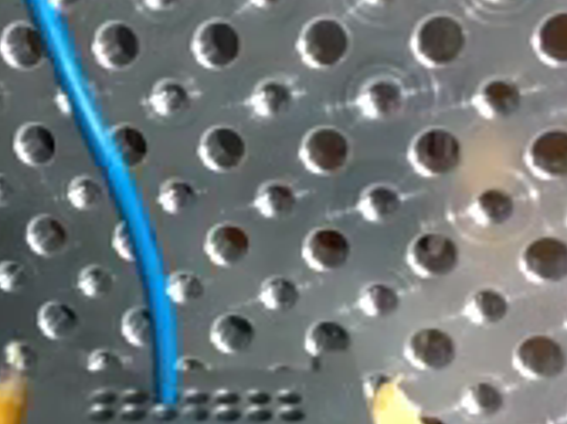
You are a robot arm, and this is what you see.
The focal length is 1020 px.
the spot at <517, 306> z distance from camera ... 20 cm
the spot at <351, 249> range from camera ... 20 cm
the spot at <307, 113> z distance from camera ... 19 cm
